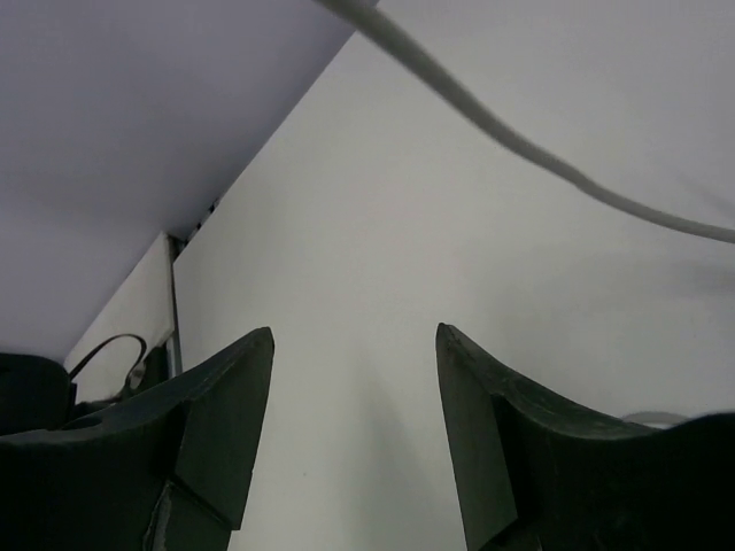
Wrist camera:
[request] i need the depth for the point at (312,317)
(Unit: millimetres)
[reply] about 312 millimetres
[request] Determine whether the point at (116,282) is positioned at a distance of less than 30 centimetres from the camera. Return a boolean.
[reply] false
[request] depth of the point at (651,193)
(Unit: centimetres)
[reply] about 18.9 centimetres
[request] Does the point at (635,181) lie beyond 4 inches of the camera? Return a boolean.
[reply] true
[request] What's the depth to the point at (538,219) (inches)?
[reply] about 8.7 inches
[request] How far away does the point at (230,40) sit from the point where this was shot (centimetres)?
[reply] about 48.3 centimetres
